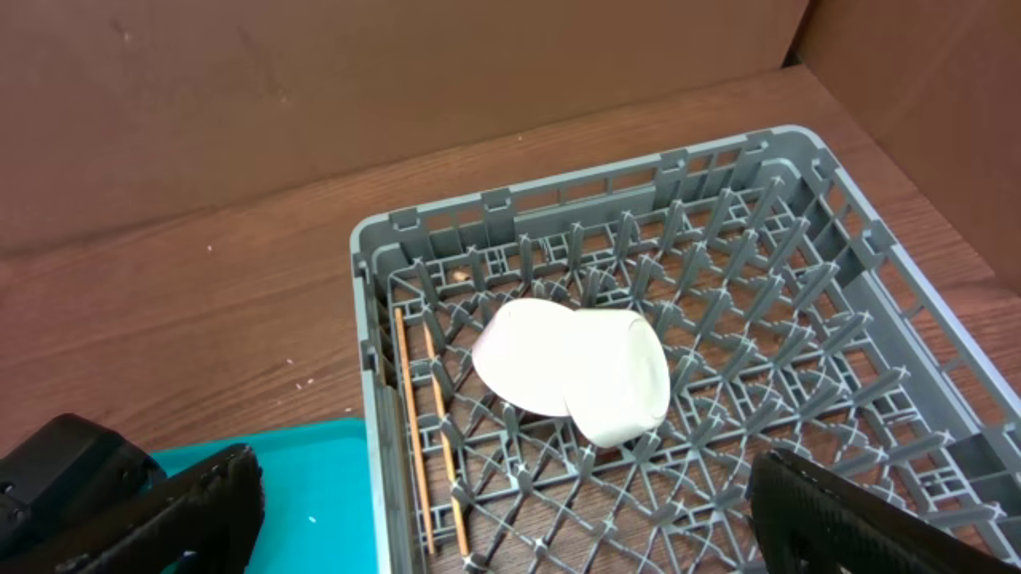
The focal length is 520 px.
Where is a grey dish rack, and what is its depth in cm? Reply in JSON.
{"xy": [721, 236], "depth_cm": 58.3}
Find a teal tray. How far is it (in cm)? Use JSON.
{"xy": [316, 534], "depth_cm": 46.2}
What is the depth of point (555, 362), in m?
0.414
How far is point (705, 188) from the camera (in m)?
0.581
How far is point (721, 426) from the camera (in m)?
0.448
